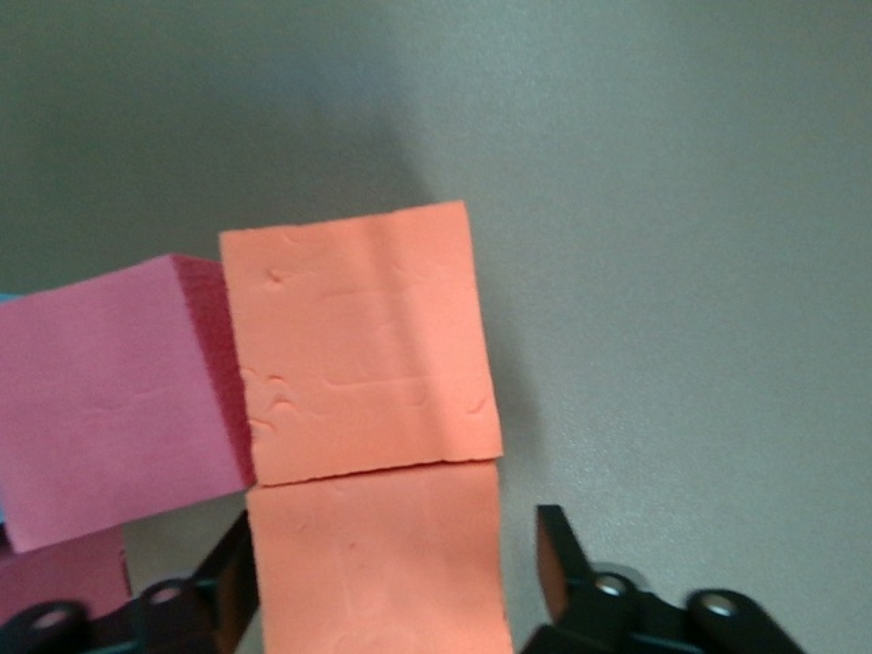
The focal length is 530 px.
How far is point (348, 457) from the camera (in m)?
0.12
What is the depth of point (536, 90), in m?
0.18
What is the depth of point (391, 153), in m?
0.18
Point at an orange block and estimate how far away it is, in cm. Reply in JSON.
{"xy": [384, 579], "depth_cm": 12.4}
